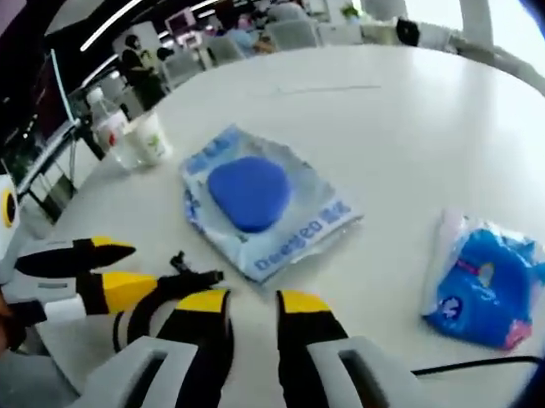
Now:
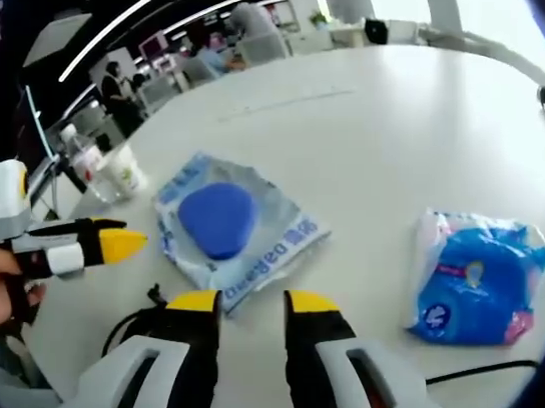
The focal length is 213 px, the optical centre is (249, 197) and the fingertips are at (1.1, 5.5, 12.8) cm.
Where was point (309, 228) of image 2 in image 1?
[343, 210]
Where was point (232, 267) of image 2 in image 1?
[265, 240]
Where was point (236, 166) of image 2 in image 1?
[271, 143]
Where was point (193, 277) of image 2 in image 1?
[223, 247]
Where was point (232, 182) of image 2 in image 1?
[266, 158]
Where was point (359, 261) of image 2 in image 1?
[386, 246]
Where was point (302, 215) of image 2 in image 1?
[335, 197]
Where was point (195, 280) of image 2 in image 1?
[225, 251]
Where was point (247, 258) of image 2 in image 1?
[281, 232]
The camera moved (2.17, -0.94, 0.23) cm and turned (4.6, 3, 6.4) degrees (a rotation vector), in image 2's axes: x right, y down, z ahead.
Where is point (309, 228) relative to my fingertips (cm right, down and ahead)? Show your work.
Match in image 1: (343, 210)
Lens distortion: too large to triangulate
Depth ≈ 16.1 cm
Right of the camera ≈ 4.7 cm
Down from the camera ≈ 2.5 cm
Offset = (right, down, depth) − fingertips = (4.7, 2.5, 16.1) − (1.1, 5.5, 12.8) = (3.6, -3.0, 3.3) cm
Between the fingers? no
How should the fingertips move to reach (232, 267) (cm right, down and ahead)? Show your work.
Match in image 1: (265, 240)
Lens distortion: small
Without the rotation = (265, 240) rotated by (-4.6, -3, -6.4) degrees = (260, 256)
Shift in x = 260 − 232 = 28 px
Pixels from centre = 260 − 249 = 11 px
Depth = (focal length × move right − pixels from centre × move ahead) / shift = (213 × 2.17 − 11 × 0.23) / 28 = (462.21 − 2.53) / 28 = 459.68 / 28 = 16.4 cm
Right of the camera ≈ -1.4 cm
Down from the camera ≈ 5.7 cm
Offset = (right, down, depth) − fingertips = (-1.4, 5.7, 16.4) − (1.1, 5.5, 12.8) = (-2.5, 0.2, 3.6) cm
Between the fingers? no
